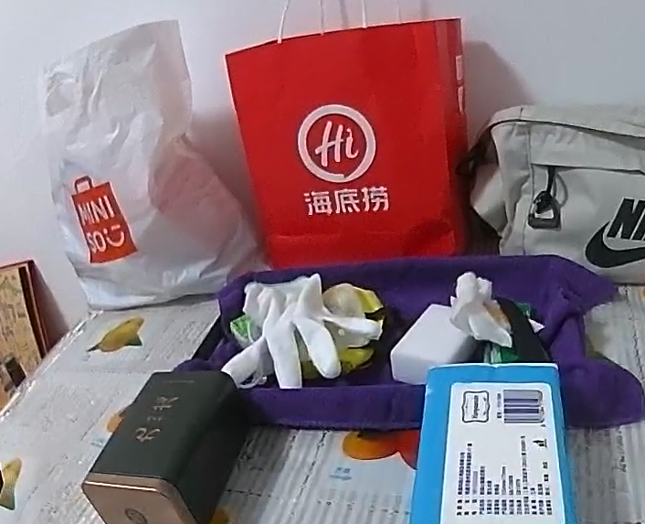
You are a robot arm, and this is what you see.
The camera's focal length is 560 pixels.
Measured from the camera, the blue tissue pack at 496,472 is 10.8 in away.
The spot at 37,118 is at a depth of 33.0 in.
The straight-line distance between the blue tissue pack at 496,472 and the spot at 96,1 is 31.8 in.
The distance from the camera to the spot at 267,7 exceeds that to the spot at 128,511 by 12.9 in.
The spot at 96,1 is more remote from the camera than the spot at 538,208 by 7.4 in.
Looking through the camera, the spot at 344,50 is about 21.4 in away.
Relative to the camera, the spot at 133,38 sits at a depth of 21.6 in.
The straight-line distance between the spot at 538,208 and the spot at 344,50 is 10.0 in.
